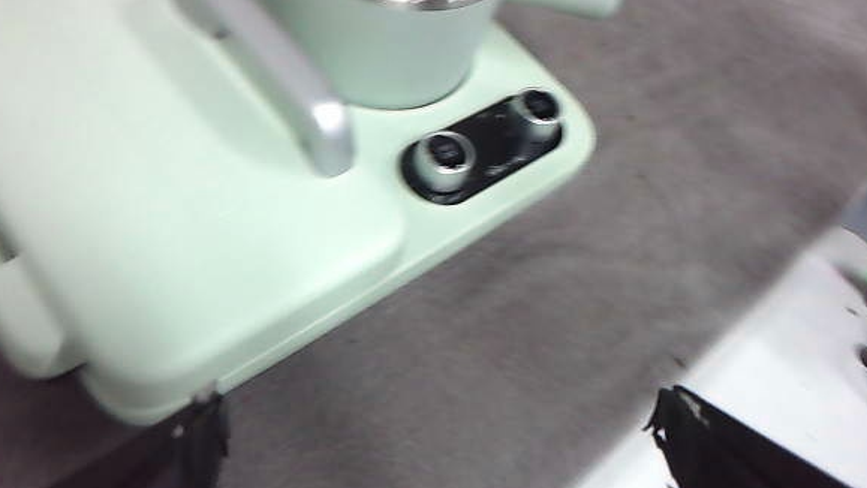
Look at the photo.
the pot @ (390,15) forward offset from the fingertips along the approach axis (centimetres): 28
the pot @ (390,15) L/R of the fingertips: left
Vertical end effector aim correction toward the pot @ (390,15) (wrist cam): up
